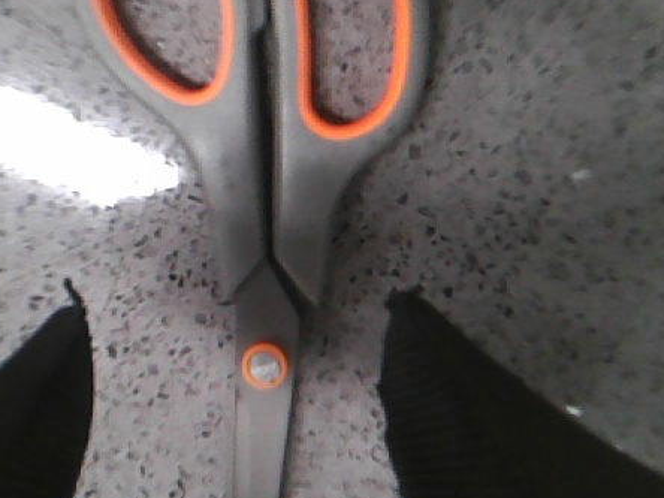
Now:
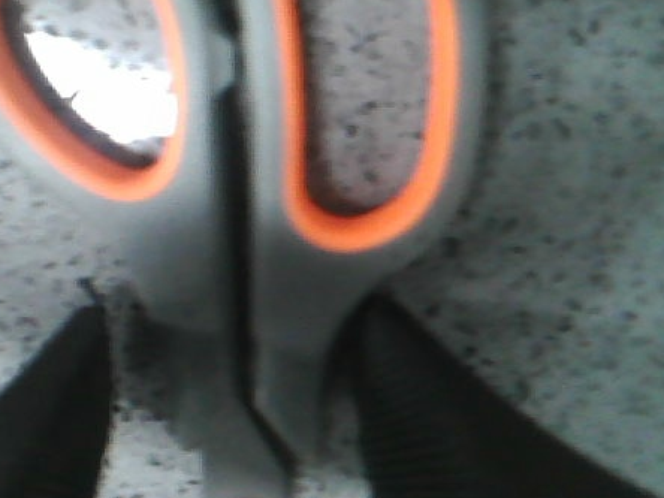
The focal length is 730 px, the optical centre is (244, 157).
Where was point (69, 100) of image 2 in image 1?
[154, 45]
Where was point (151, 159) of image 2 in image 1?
[207, 84]
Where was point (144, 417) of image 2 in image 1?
[194, 284]
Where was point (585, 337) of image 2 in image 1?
[513, 219]
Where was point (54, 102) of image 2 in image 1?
[144, 46]
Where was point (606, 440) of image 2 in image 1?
[532, 300]
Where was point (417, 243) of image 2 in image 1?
[388, 134]
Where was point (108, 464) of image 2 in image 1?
[165, 321]
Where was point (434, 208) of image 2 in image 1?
[398, 109]
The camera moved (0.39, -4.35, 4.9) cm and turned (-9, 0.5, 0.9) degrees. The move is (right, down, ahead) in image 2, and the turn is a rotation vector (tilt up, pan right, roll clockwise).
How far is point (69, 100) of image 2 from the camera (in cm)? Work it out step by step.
Match in image 1: (154, 45)
Lens distortion: small
Without the rotation = (154, 45) rotated by (9, -0.5, -0.9) degrees = (141, -75)
Shift in y = -75 - 100 = -175 px
Pixels from centre = -75 - 157 = -232 px
Depth = (focal length · move down - pixels from centre · move ahead) / shift = (730 · (-4.35) - (-232) · 4.9) / (-175) = (-3175.5 - (-1136.8)) / (-175) = -2038.7 / (-175) = 11.6 cm
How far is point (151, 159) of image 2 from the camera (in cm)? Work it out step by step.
Match in image 1: (207, 84)
Lens distortion: small
Without the rotation = (207, 84) rotated by (9, -0.5, -0.9) degrees = (197, -34)
Shift in y = -34 - 159 = -193 px
Pixels from centre = -34 - 157 = -191 px
Depth = (focal length · move down - pixels from centre · move ahead) / shift = (730 · (-4.35) - (-191) · 4.9) / (-193) = (-3175.5 - (-935.9)) / (-193) = -2239.6 / (-193) = 11.6 cm
